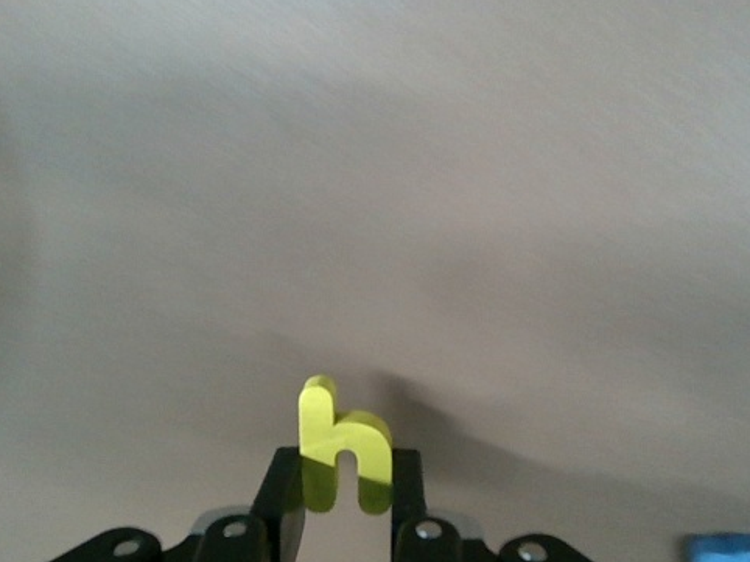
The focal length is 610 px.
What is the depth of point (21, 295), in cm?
20.1
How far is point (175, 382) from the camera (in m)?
0.20
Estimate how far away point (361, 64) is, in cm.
16.2
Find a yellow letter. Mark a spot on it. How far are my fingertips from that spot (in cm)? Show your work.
Where the fingertips would meet: at (346, 502), depth ≈ 16.4 cm
Yellow letter: at (329, 432), depth ≈ 15.2 cm
Forward = object depth − fingertip depth = 15.2 − 16.4 = -1.2 cm
Right of the fingertips ≈ -0.4 cm
Down from the fingertips ≈ -2.2 cm
Straight-line distance = √(forward² + right² + down²) = √((-1.2)² + (-0.4)² + (-2.2)²) = 2.5 cm
